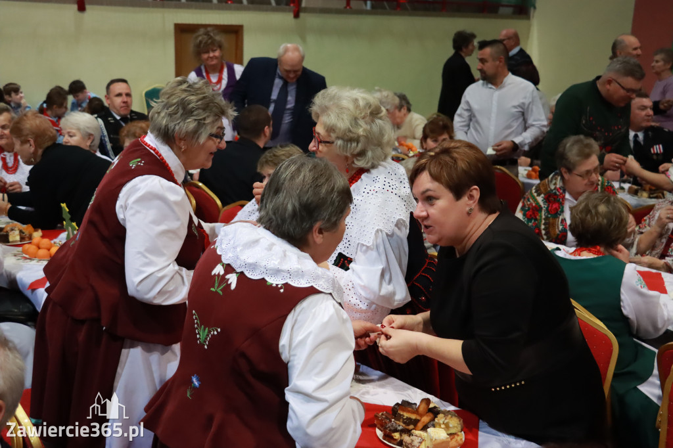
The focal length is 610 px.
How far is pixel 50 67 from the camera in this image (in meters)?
7.62

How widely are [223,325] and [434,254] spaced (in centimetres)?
202

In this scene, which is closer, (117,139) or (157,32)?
(117,139)

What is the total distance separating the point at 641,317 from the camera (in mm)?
2311

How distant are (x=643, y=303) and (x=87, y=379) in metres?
2.07

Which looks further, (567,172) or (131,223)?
(567,172)

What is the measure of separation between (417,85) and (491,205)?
8.14 metres

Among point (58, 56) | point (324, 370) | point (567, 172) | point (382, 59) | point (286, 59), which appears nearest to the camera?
point (324, 370)

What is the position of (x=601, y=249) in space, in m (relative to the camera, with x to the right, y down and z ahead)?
(1.07, 0.10, 2.47)

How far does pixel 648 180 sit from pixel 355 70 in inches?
227

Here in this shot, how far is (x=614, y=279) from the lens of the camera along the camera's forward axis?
2.28 m

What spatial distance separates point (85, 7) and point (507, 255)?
7.36 metres

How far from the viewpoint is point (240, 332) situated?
1.41 m

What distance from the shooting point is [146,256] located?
201 centimetres

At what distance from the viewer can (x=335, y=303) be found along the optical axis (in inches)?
56.1

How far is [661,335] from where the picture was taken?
8.45ft

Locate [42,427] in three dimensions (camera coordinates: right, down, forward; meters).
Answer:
(-1.10, 0.76, 2.29)

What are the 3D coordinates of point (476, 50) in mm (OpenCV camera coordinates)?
(2232, -2768, 9797)

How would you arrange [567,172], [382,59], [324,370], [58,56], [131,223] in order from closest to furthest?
[324,370]
[131,223]
[567,172]
[58,56]
[382,59]

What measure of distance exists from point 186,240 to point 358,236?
625 mm

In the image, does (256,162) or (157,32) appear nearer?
(256,162)

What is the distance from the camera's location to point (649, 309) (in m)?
2.28

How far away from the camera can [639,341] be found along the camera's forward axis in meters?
2.48
